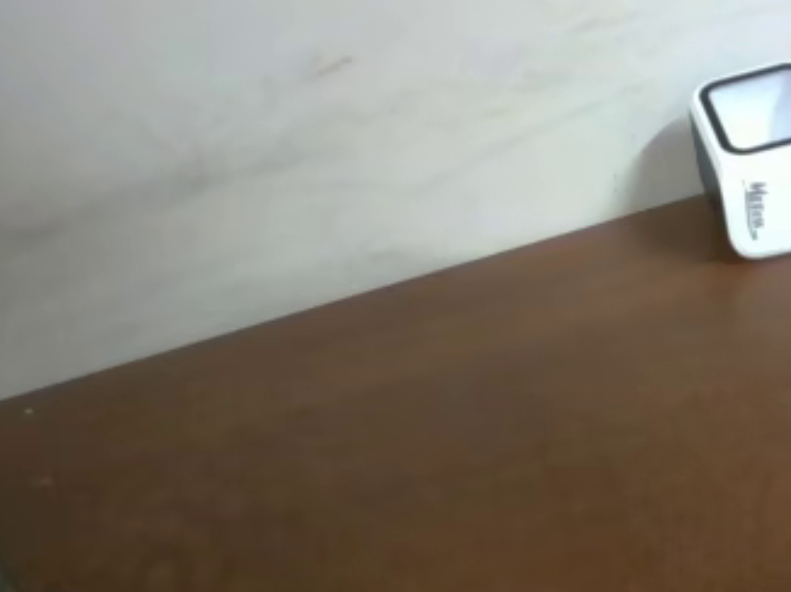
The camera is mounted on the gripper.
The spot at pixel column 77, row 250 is ninety-six millimetres above the table.
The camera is two hundred forty-four millimetres above the table.
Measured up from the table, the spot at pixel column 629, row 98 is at eighty-one millimetres.
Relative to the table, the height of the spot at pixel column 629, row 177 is twenty-three millimetres.
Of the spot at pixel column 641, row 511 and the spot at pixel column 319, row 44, the spot at pixel column 319, row 44 is higher.
